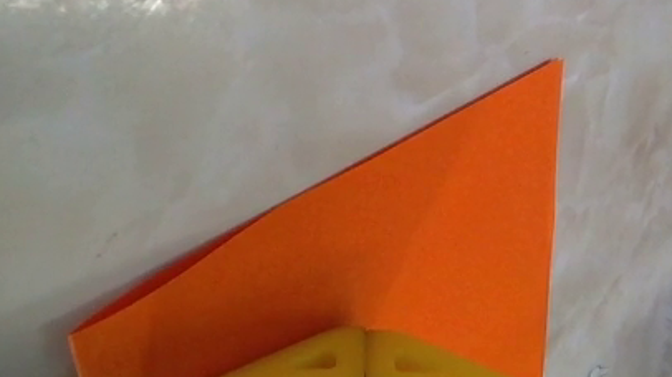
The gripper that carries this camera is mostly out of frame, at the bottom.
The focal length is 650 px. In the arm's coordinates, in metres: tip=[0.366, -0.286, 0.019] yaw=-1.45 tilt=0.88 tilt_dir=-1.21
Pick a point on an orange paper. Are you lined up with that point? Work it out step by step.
Orange paper: at (424, 243)
Spot straight below the gripper: (347, 354)
Gap right in the image ≈ 0.017 m
Gap up in the image ≈ 0.013 m
Image right, in the arm's axes = (cos(yaw), sin(yaw)) = (cos(-1.45), sin(-1.45)) = (0.121, -0.993)
Image up, in the arm's axes = (-sin(yaw), cos(yaw)) = (0.993, 0.121)
Move = gap right × image right + gap up × image up = 0.017 × (0.121, -0.993) + 0.013 × (0.993, 0.121) = (0.015, -0.015) m
New position = tip + move = (0.366, -0.286) + (0.015, -0.015) = (0.381, -0.301) m
Length of the move = √(0.015² + (-0.015)²) = 0.021 m
Lined up (within 0.02 m)? 0.021 ≥ 0.02, so no
